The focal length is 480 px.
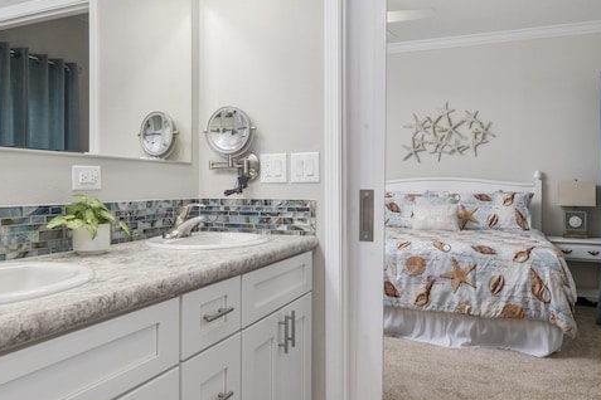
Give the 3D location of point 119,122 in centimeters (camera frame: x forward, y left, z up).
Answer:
(177, 69, 29)

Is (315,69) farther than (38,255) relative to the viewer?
Yes

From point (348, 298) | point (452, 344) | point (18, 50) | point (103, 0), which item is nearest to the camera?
point (18, 50)

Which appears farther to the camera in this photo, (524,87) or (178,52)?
(524,87)

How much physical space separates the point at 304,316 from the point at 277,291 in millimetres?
273

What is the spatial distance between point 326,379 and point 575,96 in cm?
421

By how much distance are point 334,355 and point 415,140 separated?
12.5 feet

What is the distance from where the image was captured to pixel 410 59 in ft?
17.7

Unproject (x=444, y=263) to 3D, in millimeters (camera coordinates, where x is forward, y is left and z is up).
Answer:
(3368, -982, -437)

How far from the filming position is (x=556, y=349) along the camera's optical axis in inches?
128

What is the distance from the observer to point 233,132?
2.08 metres

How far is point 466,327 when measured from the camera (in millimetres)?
3411

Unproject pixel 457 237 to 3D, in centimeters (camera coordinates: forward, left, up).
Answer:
(399, -127, -30)

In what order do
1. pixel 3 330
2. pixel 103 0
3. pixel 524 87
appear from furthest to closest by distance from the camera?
pixel 524 87 → pixel 103 0 → pixel 3 330

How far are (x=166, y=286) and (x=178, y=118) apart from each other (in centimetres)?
118

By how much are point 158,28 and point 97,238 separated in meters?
0.99

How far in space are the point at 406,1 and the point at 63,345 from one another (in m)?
4.01

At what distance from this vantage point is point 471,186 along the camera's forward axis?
16.7 ft

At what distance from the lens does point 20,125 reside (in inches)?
53.4

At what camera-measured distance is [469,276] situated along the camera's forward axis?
3315 millimetres

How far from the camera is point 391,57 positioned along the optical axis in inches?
213

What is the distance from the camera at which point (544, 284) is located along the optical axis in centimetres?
318

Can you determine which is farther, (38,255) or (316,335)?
(316,335)
